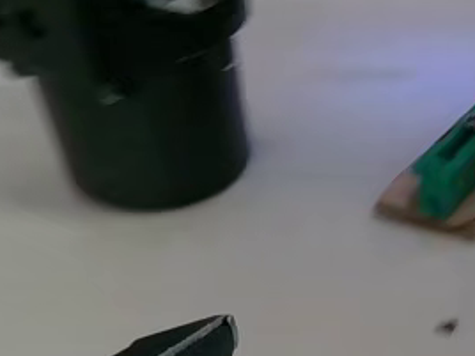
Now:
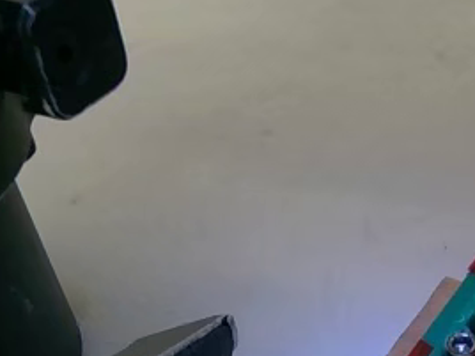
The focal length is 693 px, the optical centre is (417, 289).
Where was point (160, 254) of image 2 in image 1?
[294, 103]
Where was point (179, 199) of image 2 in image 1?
[300, 78]
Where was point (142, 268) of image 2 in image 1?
[285, 109]
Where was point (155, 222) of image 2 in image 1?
[287, 89]
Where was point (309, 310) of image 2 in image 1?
[385, 130]
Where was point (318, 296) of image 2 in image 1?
[390, 124]
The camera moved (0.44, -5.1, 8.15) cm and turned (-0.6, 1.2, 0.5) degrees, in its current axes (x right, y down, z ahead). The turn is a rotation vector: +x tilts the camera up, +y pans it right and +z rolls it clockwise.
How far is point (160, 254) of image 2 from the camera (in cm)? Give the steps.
In image 1: (294, 103)
Lens distortion: small
Without the rotation = (294, 103) rotated by (0.6, -1.2, -0.5) degrees = (277, 96)
Disparity in y = 96 - 254 = -158 px
Pixels from centre = 96 - 289 = -193 px
Depth = (focal length * move down - pixels from centre * move ahead) / disparity = (693 * (-5.1) - (-193) * 8.15) / (-158) = (-3534.3 - (-1572.95)) / (-158) = -1961.35 / (-158) = 12.4 cm
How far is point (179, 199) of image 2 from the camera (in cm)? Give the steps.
In image 1: (300, 78)
Lens distortion: small
Without the rotation = (300, 78) rotated by (0.6, -1.2, -0.5) degrees = (283, 70)
Disparity in y = 70 - 199 = -129 px
Pixels from centre = 70 - 289 = -219 px
Depth = (focal length * move down - pixels from centre * move ahead) / disparity = (693 * (-5.1) - (-219) * 8.15) / (-129) = (-3534.3 - (-1784.85)) / (-129) = -1749.45 / (-129) = 13.6 cm
